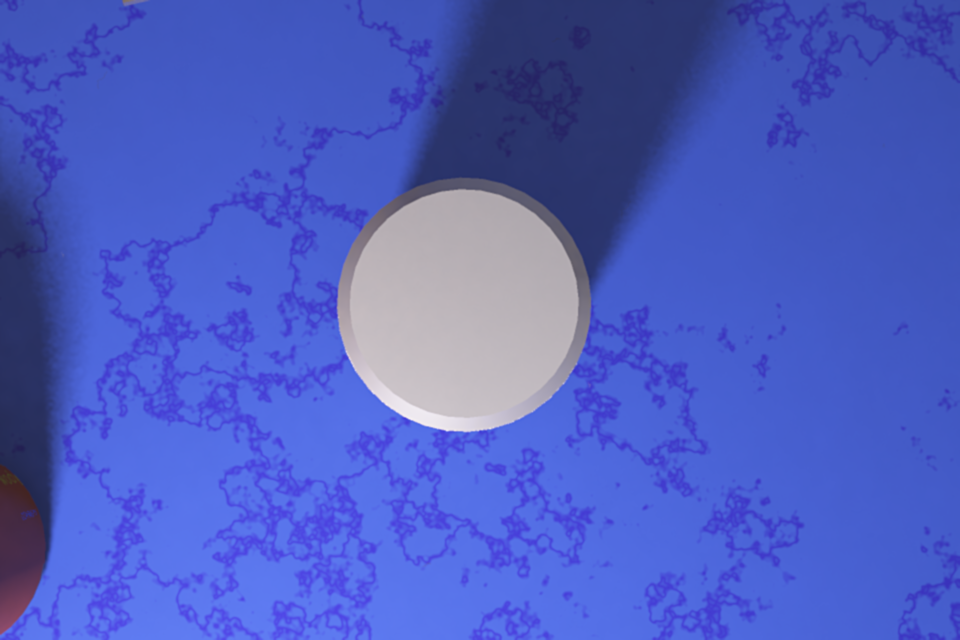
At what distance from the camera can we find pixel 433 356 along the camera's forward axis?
0.376 m

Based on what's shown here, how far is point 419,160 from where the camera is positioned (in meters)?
0.489

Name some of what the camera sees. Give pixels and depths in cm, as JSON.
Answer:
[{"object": "can", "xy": [464, 304], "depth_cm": 37.7}]

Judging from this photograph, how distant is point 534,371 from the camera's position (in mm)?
376

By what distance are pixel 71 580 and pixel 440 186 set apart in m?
0.218

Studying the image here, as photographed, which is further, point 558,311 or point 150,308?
point 150,308

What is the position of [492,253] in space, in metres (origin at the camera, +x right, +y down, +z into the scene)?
(0.004, -0.019, 0.377)

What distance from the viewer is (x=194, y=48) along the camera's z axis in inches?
19.26

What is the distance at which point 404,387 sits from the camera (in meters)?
0.375

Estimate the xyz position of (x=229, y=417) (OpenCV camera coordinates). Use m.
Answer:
(-0.093, 0.036, 0.484)

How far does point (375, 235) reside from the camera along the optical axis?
14.84 inches

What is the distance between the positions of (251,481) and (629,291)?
0.157 m

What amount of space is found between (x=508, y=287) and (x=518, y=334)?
1.4 centimetres

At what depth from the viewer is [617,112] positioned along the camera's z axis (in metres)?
0.490

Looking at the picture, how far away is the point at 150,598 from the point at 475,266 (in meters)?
0.198

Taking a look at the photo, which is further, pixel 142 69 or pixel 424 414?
pixel 142 69

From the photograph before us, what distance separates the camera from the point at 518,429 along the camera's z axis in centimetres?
48.5
